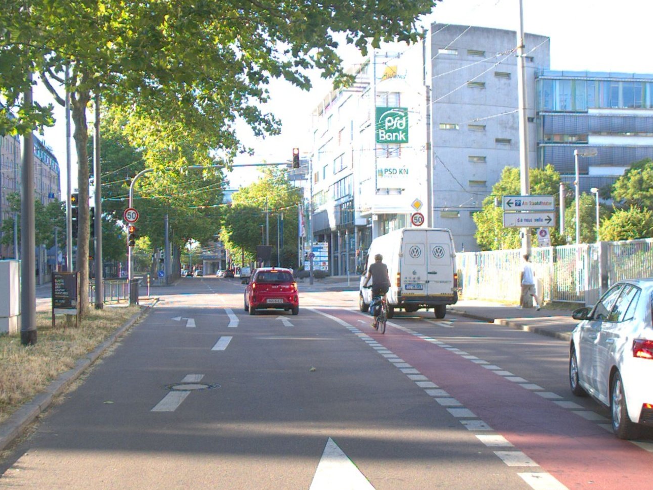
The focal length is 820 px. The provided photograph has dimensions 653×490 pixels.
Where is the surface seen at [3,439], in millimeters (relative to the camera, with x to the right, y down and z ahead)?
(-2694, 1548, 6804)

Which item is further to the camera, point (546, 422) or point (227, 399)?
point (227, 399)

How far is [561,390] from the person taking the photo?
33.8 feet

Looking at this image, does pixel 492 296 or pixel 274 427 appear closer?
pixel 274 427

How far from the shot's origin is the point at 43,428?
25.2 ft

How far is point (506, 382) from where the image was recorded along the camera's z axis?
10.8 m

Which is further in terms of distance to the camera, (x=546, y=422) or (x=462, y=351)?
(x=462, y=351)

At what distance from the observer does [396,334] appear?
1868cm

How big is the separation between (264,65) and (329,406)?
540 centimetres

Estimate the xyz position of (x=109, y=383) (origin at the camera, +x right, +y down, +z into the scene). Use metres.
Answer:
(-2.84, 1.72, 10.69)

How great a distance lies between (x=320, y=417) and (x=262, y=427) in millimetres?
734

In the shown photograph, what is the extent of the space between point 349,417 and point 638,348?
2.84 metres

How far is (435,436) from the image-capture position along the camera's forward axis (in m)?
7.31

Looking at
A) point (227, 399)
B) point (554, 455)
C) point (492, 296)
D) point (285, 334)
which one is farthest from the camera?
point (492, 296)

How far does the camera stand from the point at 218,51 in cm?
1011

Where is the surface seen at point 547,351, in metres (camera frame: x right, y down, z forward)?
(4.09, 1.87, 15.14)

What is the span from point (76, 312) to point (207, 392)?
9.18 meters

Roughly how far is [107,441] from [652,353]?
4685 millimetres

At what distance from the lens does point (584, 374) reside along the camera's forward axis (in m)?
9.65

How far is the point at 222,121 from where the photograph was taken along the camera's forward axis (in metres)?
23.5

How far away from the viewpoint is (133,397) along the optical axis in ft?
31.1

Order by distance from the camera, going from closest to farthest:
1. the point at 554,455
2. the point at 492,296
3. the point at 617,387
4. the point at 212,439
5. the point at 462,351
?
the point at 554,455 → the point at 212,439 → the point at 617,387 → the point at 462,351 → the point at 492,296

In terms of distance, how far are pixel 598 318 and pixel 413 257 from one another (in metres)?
14.9
